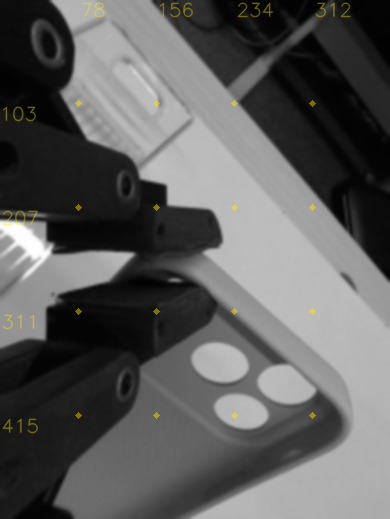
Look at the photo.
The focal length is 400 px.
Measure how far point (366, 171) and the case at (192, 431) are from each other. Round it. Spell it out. two hundred five centimetres
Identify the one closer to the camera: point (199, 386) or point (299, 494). point (199, 386)
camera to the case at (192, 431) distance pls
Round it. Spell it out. thirteen centimetres
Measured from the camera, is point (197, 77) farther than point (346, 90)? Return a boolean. false
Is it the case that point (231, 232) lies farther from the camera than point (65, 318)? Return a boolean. true
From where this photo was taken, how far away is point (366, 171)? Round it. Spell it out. one hundred ninety-four centimetres
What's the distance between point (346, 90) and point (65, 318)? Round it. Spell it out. two hundred twenty-five centimetres
